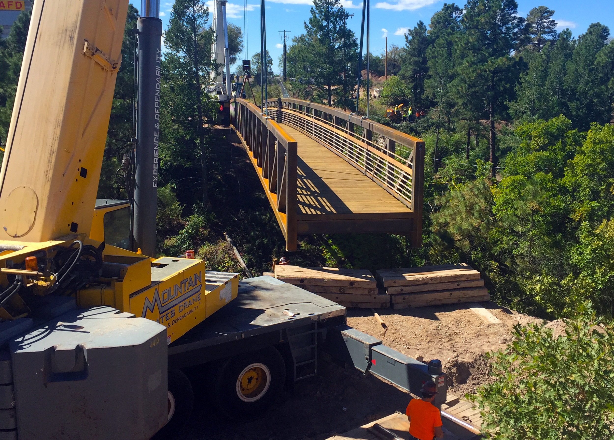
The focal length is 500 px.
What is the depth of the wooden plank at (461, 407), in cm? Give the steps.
Opposite edges: (444, 405), (478, 413)
Actual size ≈ 49.3 cm
Size in pixels = √((478 - 444)² + (413 - 405)²) = 35 px
Distance from the camera = focal length × actual size / size in pixels = 500 × 49.3 / 35 = 704.3 cm
